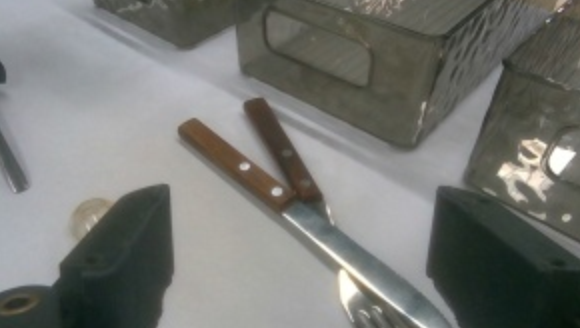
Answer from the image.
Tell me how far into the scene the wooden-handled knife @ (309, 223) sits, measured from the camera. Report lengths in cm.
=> about 22.4cm
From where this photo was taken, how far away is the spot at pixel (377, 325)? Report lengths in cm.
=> about 18.6cm
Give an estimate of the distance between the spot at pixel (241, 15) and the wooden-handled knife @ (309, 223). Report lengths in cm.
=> about 16.1cm
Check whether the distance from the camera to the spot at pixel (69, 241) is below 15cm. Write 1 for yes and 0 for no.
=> 0
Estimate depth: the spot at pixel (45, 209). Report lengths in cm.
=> about 23.8cm
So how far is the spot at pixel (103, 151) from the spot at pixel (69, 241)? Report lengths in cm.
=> about 7.2cm
